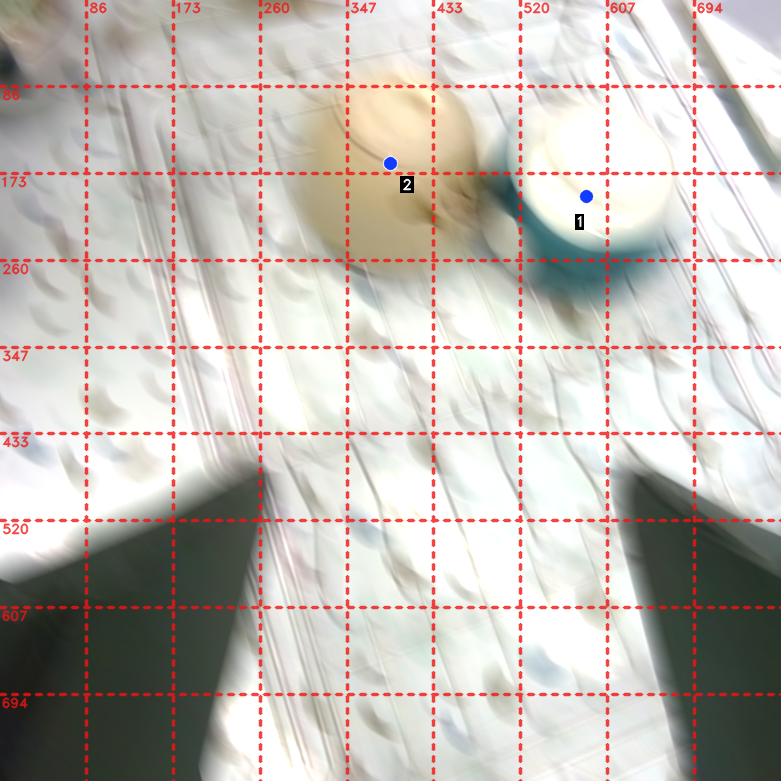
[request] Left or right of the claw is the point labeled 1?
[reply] To reach the point labeled 1, the hand has to go right.
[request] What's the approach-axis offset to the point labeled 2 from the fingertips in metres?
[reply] In the pointing direction, the distance still to close between the jaws and the point labeled 2 is 0.221 m.
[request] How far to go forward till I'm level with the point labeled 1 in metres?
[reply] In the pointing direction, the distance still to close between the jaws and the point labeled 1 is 0.213 m.
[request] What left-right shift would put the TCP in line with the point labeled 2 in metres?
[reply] Lining my fingers up with the point labeled 2 takes a sideways move of 0.029 m left.
